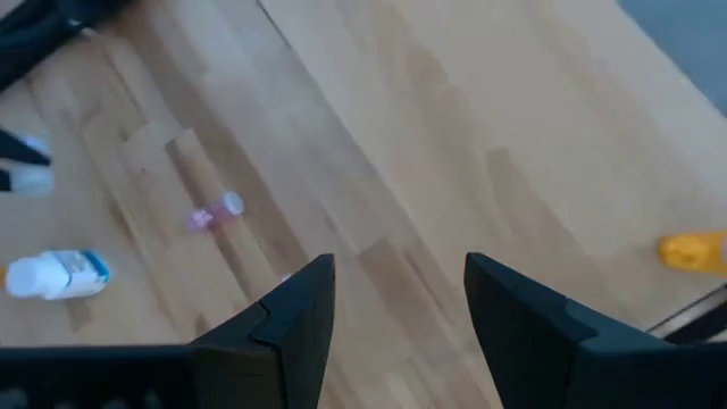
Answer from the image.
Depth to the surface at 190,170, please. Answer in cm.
44.3 cm
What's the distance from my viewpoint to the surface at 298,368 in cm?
6.8 cm
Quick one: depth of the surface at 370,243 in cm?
39.8 cm
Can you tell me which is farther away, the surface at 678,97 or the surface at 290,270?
The surface at 290,270
